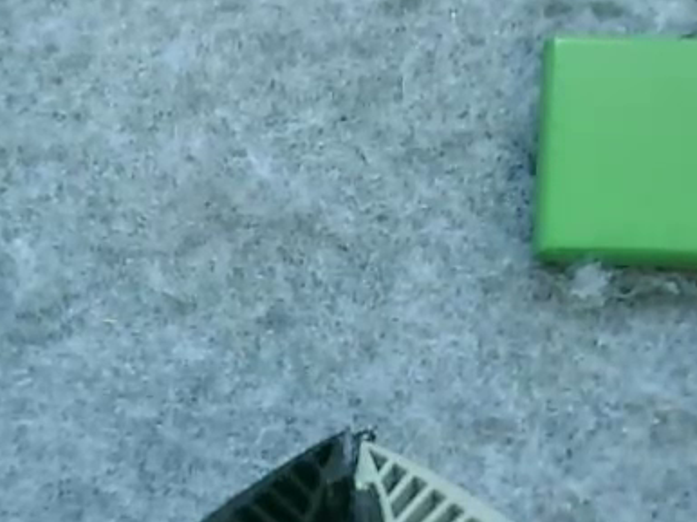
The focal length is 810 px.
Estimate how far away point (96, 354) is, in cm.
13.6
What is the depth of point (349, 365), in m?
0.133
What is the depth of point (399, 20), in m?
0.137
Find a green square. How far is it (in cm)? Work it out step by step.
Pixel: (654, 150)
Endpoints: (650, 266), (659, 37)
Span in the image = sqrt((659 - 650)^2 + (266 - 37)^2) = 229 px
Real span: about 3.5 cm
Distance = focal length * real span / span in the image = 810 * 3.5 / 229 = 12.4 cm
